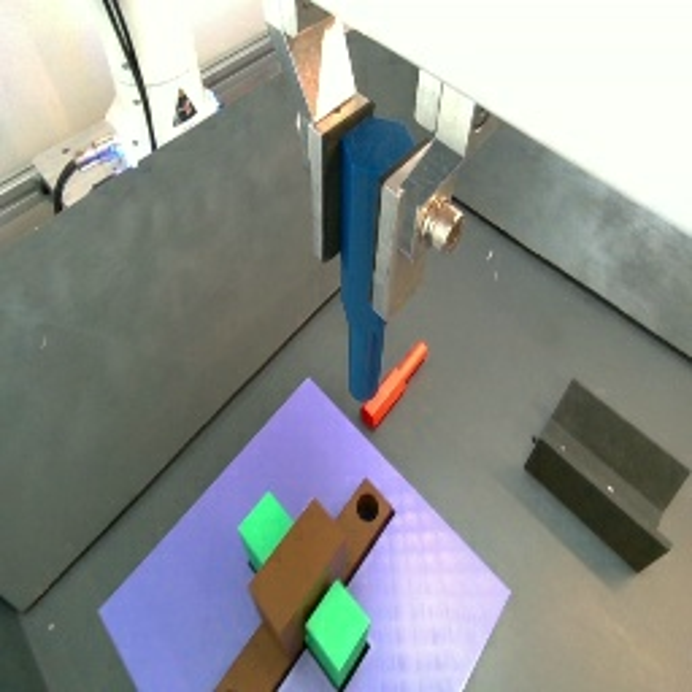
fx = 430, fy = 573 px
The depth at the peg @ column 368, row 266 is 14.4 centimeters.
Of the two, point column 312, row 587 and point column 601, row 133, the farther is point column 312, row 587.
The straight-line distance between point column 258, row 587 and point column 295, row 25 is 23.1 centimeters.
